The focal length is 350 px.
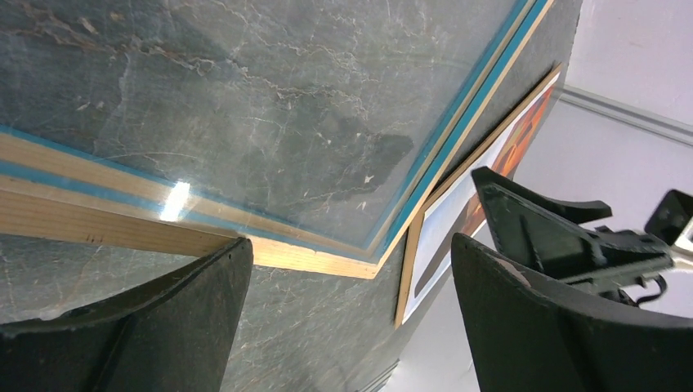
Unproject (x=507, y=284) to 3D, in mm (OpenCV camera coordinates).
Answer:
(41, 23, 93)

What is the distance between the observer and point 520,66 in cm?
40.9

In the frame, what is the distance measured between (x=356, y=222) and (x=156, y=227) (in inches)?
6.41

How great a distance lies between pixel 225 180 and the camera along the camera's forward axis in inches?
5.99

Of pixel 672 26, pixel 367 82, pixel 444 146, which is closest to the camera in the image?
pixel 367 82

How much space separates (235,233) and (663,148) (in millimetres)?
864

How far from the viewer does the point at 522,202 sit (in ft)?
0.824

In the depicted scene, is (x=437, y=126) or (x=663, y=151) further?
(x=663, y=151)

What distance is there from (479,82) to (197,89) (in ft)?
0.864

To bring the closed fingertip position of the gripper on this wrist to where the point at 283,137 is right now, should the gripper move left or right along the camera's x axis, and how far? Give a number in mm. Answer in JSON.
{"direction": "left", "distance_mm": 30}

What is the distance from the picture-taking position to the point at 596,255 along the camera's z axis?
235mm

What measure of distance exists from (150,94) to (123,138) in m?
0.016

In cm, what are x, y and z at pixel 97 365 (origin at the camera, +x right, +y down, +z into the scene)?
(-4.4, 2.9, 6.1)

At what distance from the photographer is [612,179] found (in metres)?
0.724

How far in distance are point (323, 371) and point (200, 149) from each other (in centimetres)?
35.3

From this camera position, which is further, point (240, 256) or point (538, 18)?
point (538, 18)

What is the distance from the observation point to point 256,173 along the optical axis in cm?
16.4

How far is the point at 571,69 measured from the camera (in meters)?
0.694

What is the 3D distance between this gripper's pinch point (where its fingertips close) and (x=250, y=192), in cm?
5.4

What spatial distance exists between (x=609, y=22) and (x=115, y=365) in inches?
27.48

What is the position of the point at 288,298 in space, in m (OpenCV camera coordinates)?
(-0.045, 0.072, 0.250)

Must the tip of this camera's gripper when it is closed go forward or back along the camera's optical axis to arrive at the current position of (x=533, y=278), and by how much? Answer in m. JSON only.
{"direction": "back", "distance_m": 0.055}

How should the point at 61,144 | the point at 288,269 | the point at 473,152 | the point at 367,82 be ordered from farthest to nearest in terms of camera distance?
the point at 473,152
the point at 288,269
the point at 367,82
the point at 61,144

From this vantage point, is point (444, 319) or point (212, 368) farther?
point (444, 319)

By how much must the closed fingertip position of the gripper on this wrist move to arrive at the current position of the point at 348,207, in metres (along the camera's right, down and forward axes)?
(-0.001, -0.011, 0.103)

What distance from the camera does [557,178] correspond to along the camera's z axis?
766 mm

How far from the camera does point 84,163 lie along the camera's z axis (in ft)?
0.345
